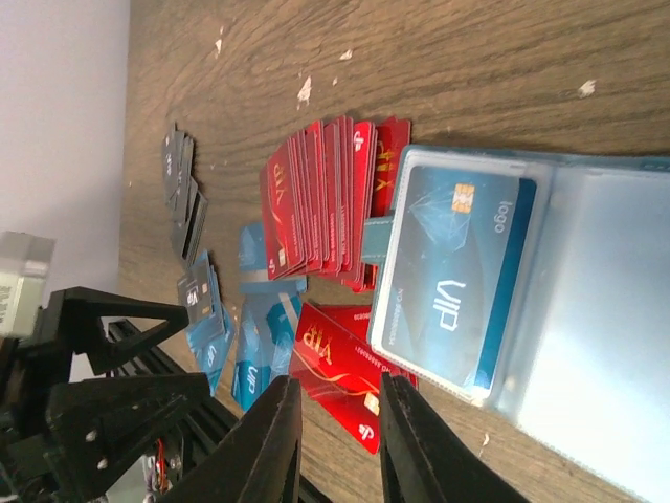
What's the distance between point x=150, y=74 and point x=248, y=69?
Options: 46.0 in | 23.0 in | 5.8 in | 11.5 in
11.5 in
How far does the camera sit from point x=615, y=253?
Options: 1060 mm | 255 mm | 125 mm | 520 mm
125 mm
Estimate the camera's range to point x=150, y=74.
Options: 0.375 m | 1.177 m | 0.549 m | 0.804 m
0.549 m
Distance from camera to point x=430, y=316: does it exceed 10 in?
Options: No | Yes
No
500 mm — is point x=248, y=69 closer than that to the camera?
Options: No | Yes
Yes
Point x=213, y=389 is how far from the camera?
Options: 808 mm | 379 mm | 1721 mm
379 mm
